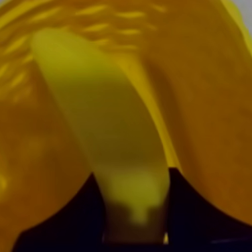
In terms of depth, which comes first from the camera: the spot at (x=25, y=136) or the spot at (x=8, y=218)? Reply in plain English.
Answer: The spot at (x=8, y=218) is closer to the camera.
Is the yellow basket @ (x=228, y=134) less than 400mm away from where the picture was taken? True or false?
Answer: true
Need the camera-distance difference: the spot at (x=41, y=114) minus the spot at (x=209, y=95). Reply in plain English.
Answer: It's 47mm farther away.
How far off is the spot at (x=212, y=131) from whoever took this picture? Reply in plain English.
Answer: It's roughly 179mm from the lens.
